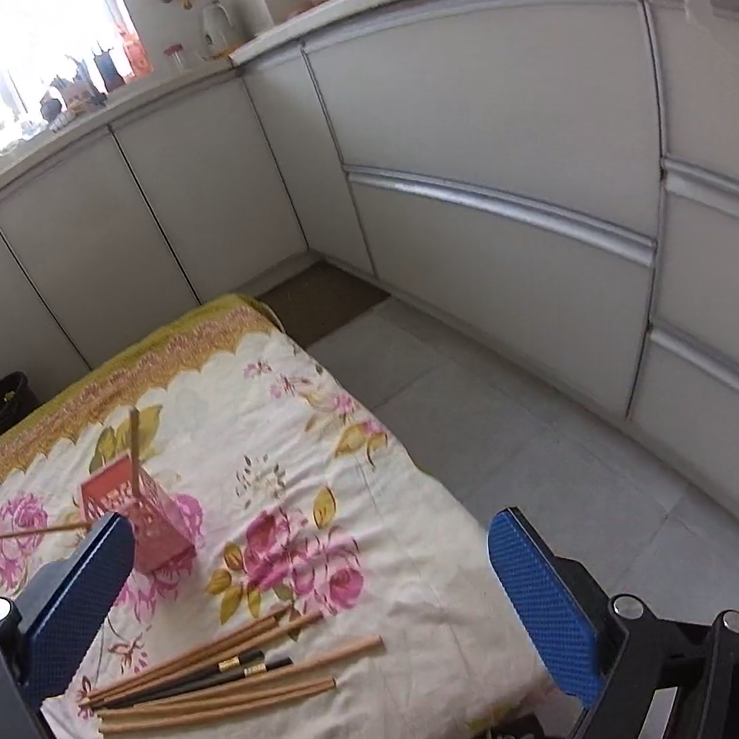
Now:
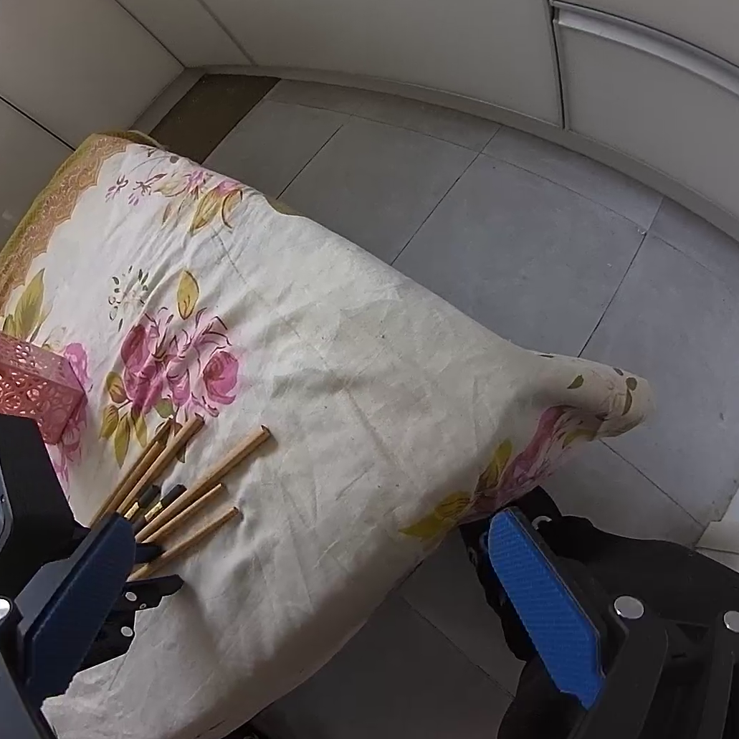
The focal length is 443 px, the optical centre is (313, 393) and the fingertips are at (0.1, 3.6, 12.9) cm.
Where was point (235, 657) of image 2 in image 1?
out of view
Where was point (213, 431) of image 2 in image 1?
[329, 625]
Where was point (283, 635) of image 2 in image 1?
out of view
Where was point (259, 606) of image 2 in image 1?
out of view
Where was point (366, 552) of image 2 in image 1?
[438, 734]
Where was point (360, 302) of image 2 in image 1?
[472, 564]
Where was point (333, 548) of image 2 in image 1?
[413, 728]
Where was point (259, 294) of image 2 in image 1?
[393, 533]
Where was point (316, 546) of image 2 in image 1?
[401, 724]
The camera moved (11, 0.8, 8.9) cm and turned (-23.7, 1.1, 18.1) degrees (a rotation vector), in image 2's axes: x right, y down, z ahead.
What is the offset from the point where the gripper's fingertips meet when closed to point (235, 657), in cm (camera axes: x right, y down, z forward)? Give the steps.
Same point in image 1: out of view, so can't triangulate
Depth: about 23.5 cm
Right of the camera: about -4.8 cm
Down from the camera: about 16.3 cm
From the fingertips = (right, down, depth) - fingertips = (-4.8, 16.3, 23.5) - (0.1, 3.6, 12.9) = (-4.9, 12.7, 10.6) cm
If I closed now, would that point be between the fingertips? no
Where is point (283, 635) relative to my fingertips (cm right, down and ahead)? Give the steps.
Same point in image 1: out of view, so can't triangulate
Depth: about 22.7 cm
Right of the camera: about -1.7 cm
Down from the camera: about 13.9 cm
From the fingertips = (right, down, depth) - fingertips = (-1.7, 13.9, 22.7) - (0.1, 3.6, 12.9) = (-1.8, 10.3, 9.8) cm
If I closed now, would that point be between the fingertips? no
